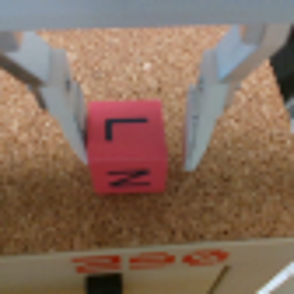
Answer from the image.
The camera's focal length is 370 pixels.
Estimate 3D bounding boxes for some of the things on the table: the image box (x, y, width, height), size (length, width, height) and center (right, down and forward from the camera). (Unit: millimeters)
1. red letter cube: [88, 102, 80, 90]; [43, 38, 24]; [-10, 1, 188] mm

